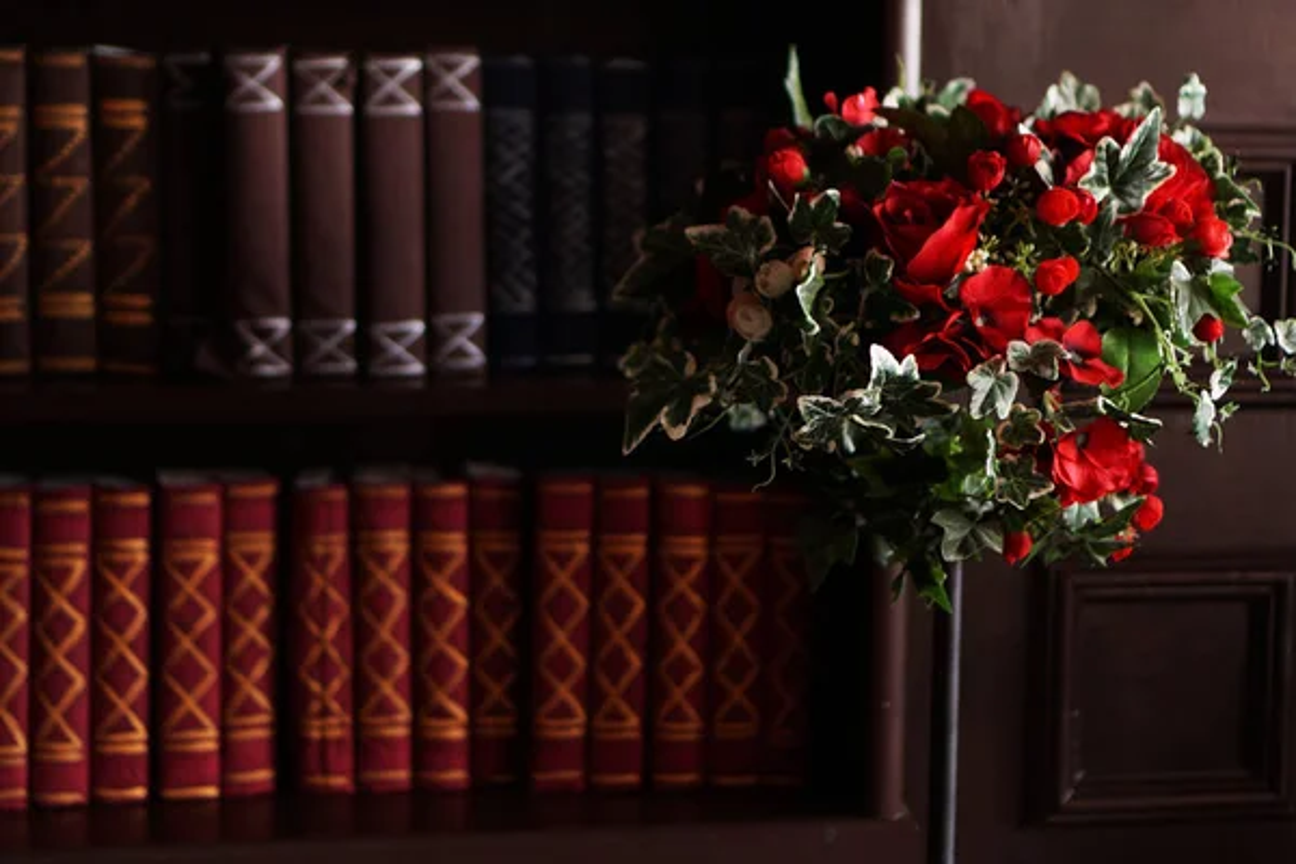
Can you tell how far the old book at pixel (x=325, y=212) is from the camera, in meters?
roughly 1.645 m
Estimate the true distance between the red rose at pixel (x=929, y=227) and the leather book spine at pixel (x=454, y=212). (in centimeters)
roughly 38.6 cm
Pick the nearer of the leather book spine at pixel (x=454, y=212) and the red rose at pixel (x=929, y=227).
the red rose
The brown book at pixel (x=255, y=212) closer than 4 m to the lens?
yes
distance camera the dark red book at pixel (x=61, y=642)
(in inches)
roughly 64.6 in
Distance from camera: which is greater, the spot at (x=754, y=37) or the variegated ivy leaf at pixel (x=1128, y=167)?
the spot at (x=754, y=37)
